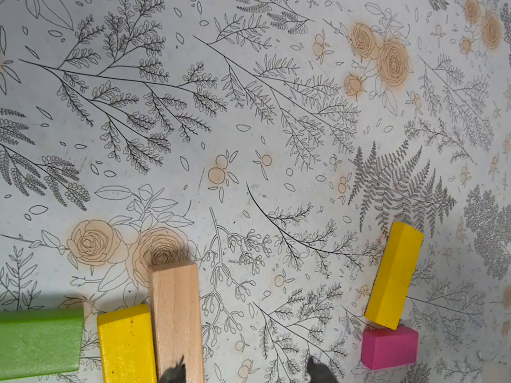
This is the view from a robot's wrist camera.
farther target (the pink block seen at column 387, row 347, the wood block seen at column 172, row 279) - the pink block
